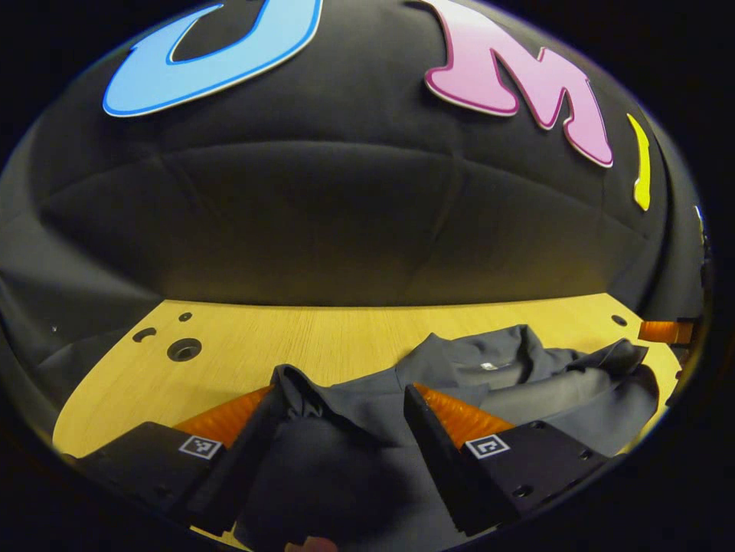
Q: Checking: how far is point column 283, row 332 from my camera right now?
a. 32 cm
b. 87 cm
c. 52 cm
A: a
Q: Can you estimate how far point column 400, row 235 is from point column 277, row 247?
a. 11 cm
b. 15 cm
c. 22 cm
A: b
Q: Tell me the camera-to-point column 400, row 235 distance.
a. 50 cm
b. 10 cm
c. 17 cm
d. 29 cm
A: d
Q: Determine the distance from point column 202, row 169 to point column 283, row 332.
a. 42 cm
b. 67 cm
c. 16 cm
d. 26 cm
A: d
